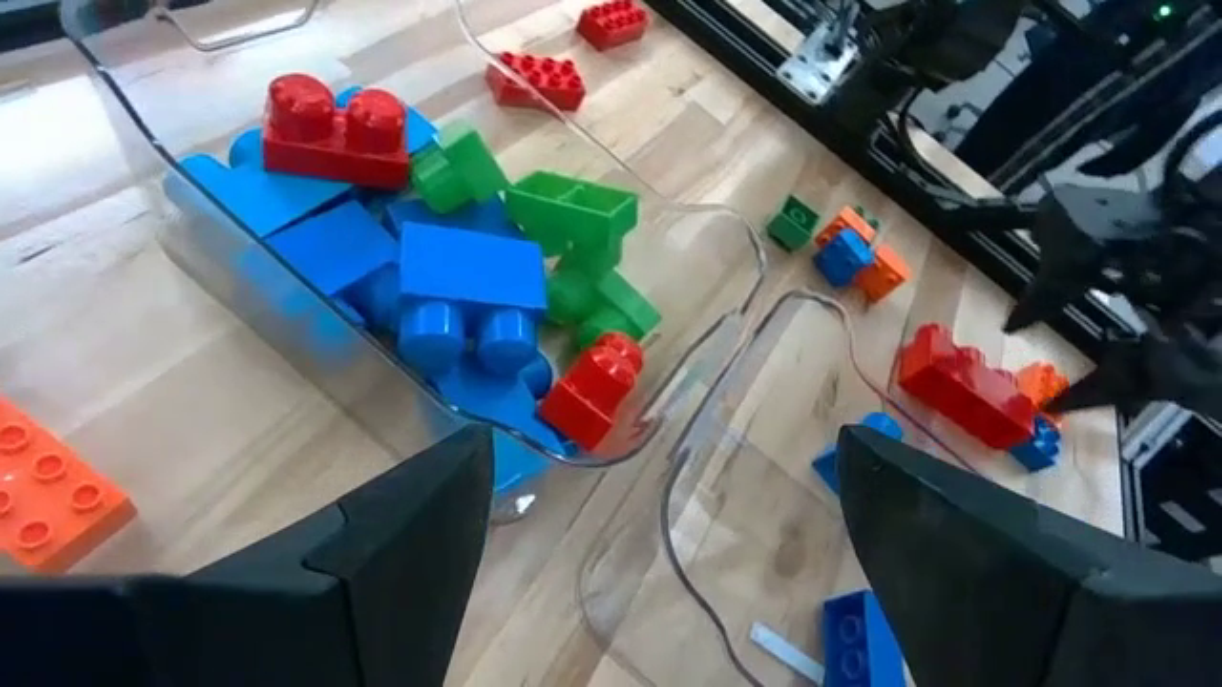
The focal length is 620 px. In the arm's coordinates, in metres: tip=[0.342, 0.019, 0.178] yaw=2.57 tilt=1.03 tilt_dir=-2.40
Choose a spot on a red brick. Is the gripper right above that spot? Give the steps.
Red brick: at (965, 382)
Going straight down, the gripper lands at: (457, 644)
Error right in the image ≈ 0.320 m
Error up in the image ≈ 0.186 m
Image right, in the arm's axes = (cos(yaw), sin(yaw)) = (cos(2.57), sin(2.57)) = (-0.841, 0.541)
Image up, in the arm's axes = (-sin(yaw), cos(yaw)) = (-0.541, -0.841)
Move = error right · image right + error up · image up = 0.320 · (-0.841, 0.541) + 0.186 · (-0.541, -0.841) = (-0.370, 0.017) m
Goal = tip + move = (0.342, 0.019) + (-0.370, 0.017) = (-0.028, 0.036) m
Distance to move = √((-0.370)² + 0.017²) = 0.370 m
Lined up (within 0.02 m)? 0.370 ≥ 0.02, so no
